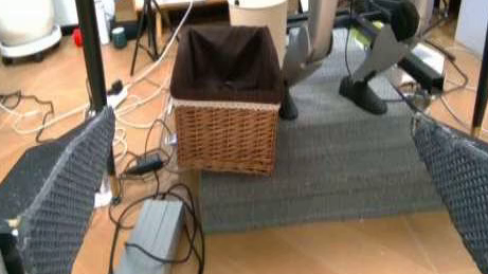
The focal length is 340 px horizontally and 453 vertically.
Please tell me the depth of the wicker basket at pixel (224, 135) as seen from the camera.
39.8 inches
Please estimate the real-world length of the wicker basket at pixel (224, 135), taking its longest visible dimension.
11.5 inches
